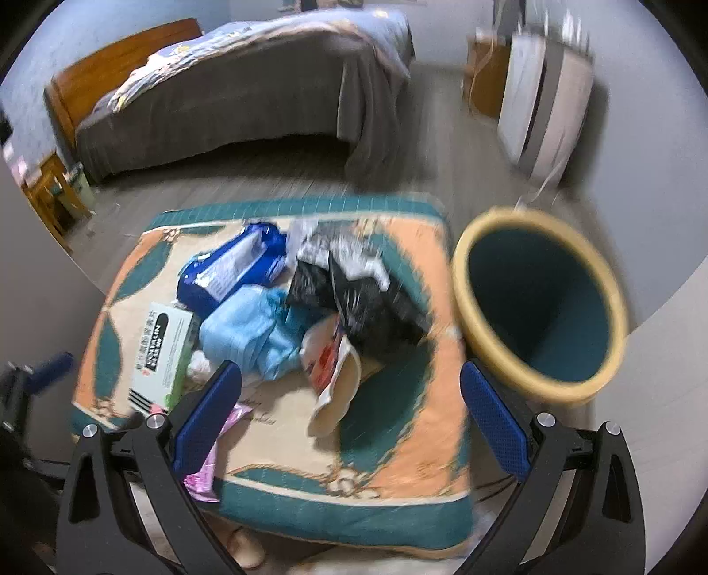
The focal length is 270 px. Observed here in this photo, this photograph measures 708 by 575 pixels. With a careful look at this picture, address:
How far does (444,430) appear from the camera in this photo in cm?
20.3

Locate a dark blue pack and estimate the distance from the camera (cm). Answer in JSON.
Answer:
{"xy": [235, 270], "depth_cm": 25.8}

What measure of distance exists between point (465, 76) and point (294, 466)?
203.7 centimetres

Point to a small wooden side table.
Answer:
[49, 195]

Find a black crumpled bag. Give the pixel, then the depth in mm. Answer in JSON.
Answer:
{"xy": [363, 301], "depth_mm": 192}

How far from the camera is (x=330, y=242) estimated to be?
9.35 inches

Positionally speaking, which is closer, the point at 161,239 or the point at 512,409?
the point at 512,409

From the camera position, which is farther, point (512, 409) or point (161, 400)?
point (161, 400)

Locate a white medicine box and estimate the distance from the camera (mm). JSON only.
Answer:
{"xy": [164, 354], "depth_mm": 226}

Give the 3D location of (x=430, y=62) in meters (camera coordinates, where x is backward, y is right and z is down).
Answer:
(-2.157, 0.902, -2.551)

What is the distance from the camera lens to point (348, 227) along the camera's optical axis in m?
0.346

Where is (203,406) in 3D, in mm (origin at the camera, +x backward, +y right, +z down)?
(-74, -48, 39)

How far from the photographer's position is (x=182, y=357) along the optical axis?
0.750ft

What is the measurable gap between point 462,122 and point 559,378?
4.377 ft

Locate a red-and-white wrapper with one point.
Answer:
(332, 376)

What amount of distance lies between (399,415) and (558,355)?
0.316m

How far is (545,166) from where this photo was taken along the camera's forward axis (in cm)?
76.4

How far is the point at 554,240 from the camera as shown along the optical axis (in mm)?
309

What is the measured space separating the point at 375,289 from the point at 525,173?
3.307 ft

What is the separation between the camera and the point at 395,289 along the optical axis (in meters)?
0.238

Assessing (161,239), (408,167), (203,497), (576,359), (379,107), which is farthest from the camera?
(408,167)

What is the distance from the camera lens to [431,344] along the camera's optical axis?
0.817 feet

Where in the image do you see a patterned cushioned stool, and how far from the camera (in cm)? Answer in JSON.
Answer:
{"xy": [398, 442], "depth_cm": 19.9}
